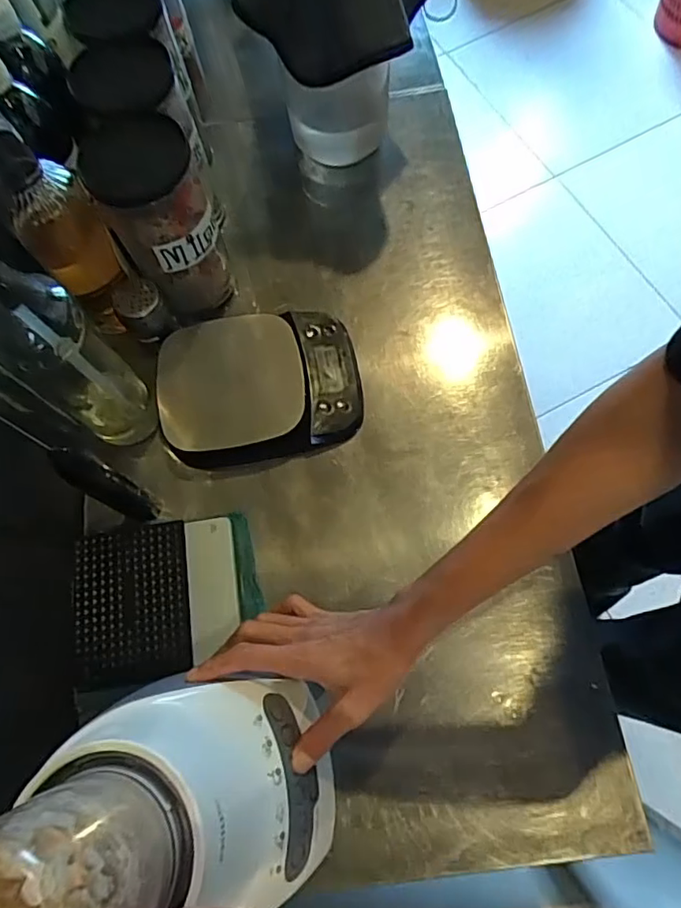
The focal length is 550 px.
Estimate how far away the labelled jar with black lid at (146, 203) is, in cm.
52.4
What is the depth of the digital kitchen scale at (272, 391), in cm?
56.2
